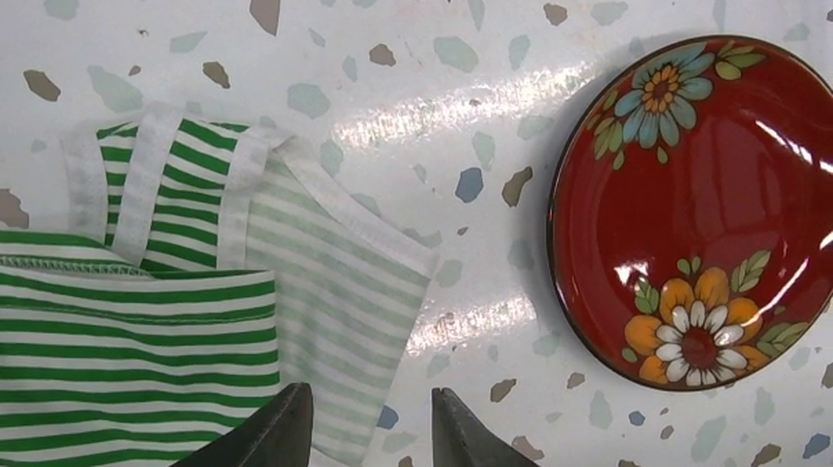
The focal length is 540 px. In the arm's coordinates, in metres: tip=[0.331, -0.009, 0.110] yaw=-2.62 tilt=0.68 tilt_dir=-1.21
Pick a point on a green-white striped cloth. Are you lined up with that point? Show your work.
Green-white striped cloth: at (353, 278)
Going straight down, the gripper lands at: (352, 332)
Offset right in the image ~ 0.000 m
Offset up in the image ~ 0.023 m
Image right, in the arm's axes = (cos(yaw), sin(yaw)) = (cos(-2.62), sin(-2.62)) = (-0.867, -0.498)
Image up, in the arm's axes = (-sin(yaw), cos(yaw)) = (0.498, -0.867)
Move = offset right * image right + offset up * image up = 0.000 * (-0.867, -0.498) + 0.023 * (0.498, -0.867) = (0.011, -0.020) m
Goal = tip + move = (0.331, -0.009) + (0.011, -0.020) = (0.342, -0.029) m
Distance to move = sqrt(0.011**2 + (-0.020)**2) = 0.023 m
Lined up (within 0.02 m)? 0.023 >= 0.02, so no
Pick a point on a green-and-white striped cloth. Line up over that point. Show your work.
Green-and-white striped cloth: at (98, 371)
Going straight down, the gripper lands at: (352, 332)
Offset right in the image ~ -0.101 m
Offset up in the image ~ -0.013 m
Image right, in the arm's axes = (cos(yaw), sin(yaw)) = (cos(-2.62), sin(-2.62)) = (-0.867, -0.498)
Image up, in the arm's axes = (-sin(yaw), cos(yaw)) = (0.498, -0.867)
Move = offset right * image right + offset up * image up = -0.101 * (-0.867, -0.498) + (-0.013) * (0.498, -0.867) = (0.081, 0.062) m
Goal = tip + move = (0.331, -0.009) + (0.081, 0.062) = (0.412, 0.053) m
Distance to move = sqrt(0.081**2 + 0.062**2) = 0.102 m
Lined up before the move (within 0.02 m)? 0.102 >= 0.02, so no
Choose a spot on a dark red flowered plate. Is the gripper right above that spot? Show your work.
Dark red flowered plate: at (690, 214)
Going straight down, the gripper lands at: (352, 332)
Offset right in the image ~ 0.160 m
Offset up in the image ~ 0.051 m
Image right, in the arm's axes = (cos(yaw), sin(yaw)) = (cos(-2.62), sin(-2.62)) = (-0.867, -0.498)
Image up, in the arm's axes = (-sin(yaw), cos(yaw)) = (0.498, -0.867)
Move = offset right * image right + offset up * image up = 0.160 * (-0.867, -0.498) + 0.051 * (0.498, -0.867) = (-0.113, -0.124) m
Goal = tip + move = (0.331, -0.009) + (-0.113, -0.124) = (0.218, -0.133) m
Distance to move = sqrt((-0.113)**2 + (-0.124)**2) = 0.168 m
Lined up (within 0.02 m)? 0.168 >= 0.02, so no
